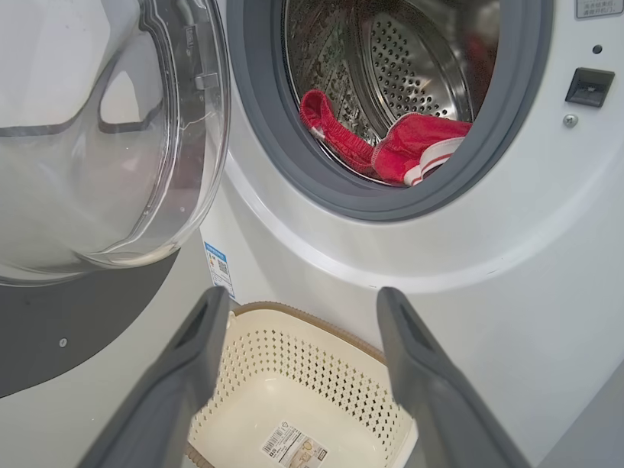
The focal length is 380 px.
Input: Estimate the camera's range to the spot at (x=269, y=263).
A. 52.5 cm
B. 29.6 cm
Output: A
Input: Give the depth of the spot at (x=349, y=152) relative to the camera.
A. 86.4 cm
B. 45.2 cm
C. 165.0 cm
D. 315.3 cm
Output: B
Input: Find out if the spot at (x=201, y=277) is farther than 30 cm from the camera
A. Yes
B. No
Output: A
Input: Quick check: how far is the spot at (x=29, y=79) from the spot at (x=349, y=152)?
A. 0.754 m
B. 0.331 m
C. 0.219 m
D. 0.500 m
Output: B
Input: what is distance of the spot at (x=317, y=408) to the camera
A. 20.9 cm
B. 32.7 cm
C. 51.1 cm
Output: C
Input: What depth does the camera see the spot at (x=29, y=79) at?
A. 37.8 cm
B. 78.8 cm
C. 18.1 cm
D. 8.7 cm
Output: C
